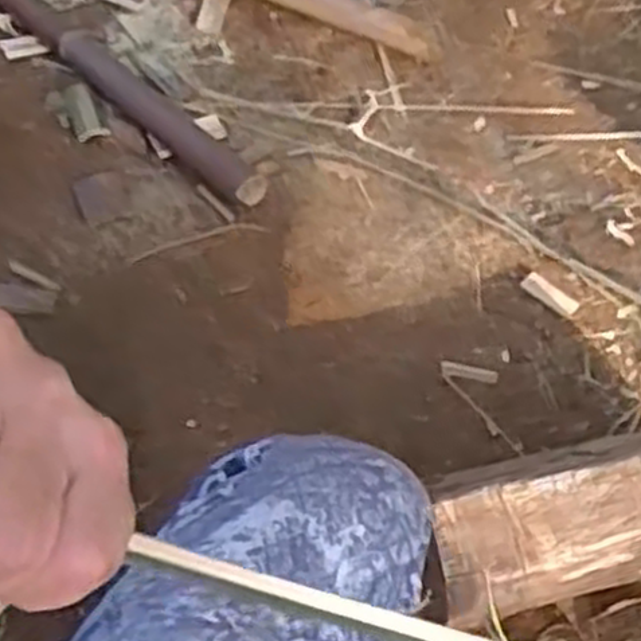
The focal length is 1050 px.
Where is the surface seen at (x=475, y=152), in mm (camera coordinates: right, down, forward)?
(184, -197, 1241)

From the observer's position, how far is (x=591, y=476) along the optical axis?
85.9cm

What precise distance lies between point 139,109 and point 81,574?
1.057 metres

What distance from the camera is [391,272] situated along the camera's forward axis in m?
1.133

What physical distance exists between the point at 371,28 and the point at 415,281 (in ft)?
1.235

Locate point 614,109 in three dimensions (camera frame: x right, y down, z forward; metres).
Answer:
(0.359, -0.256, 1.263)

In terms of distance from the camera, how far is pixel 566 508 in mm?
845

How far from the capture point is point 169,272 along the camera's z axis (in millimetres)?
1126

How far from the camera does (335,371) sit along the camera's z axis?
1072 mm

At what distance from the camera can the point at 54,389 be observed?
27.5 centimetres

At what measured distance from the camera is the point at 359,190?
3.911 ft

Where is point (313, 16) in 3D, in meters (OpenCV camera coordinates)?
(-0.004, -0.377, 1.356)

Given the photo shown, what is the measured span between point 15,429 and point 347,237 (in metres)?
0.907

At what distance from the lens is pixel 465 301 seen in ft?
3.646

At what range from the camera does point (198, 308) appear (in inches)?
43.23

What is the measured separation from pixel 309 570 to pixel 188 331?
0.507m

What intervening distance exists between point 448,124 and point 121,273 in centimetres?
42.2
